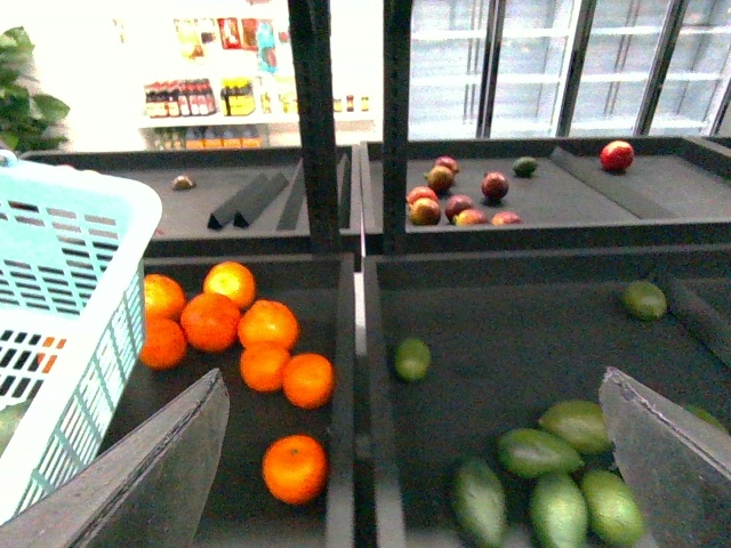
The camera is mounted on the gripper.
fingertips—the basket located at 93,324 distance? approximately 278 mm
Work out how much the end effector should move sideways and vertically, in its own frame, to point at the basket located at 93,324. left: 192 mm, down: 108 mm
